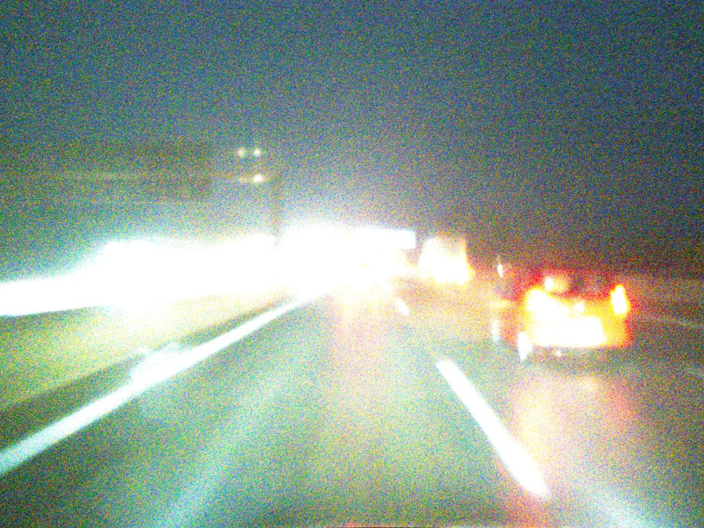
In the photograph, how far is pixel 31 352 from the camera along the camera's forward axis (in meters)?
8.31

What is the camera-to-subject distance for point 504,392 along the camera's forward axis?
8651 millimetres

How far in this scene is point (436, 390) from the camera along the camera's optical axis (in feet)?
28.4

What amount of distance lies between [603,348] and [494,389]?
1775 millimetres

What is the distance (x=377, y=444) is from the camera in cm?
620

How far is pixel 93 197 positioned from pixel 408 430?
38.1m

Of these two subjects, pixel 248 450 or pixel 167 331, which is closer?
pixel 248 450

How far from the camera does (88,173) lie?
3969 centimetres

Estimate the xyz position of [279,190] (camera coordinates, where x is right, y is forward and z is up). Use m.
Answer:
(-4.02, 39.51, 3.88)

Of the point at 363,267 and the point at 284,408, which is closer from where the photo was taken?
the point at 284,408

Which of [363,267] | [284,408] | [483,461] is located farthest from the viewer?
[363,267]

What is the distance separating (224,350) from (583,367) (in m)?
6.47

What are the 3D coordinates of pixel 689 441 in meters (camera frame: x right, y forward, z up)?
(3.00, 6.22, -1.51)

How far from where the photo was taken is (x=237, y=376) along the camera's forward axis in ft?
31.4

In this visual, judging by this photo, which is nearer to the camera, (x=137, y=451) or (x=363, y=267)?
(x=137, y=451)

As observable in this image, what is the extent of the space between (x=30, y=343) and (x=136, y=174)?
32.9 m

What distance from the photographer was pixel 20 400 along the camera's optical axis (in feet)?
25.1

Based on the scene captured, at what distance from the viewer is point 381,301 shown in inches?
1353

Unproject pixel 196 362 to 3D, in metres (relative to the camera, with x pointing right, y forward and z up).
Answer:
(-2.40, 11.06, -1.45)

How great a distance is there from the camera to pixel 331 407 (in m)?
7.63

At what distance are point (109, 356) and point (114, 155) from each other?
32865mm

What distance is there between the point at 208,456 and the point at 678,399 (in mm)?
5560

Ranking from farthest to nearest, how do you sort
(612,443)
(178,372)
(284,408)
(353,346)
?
1. (353,346)
2. (178,372)
3. (284,408)
4. (612,443)
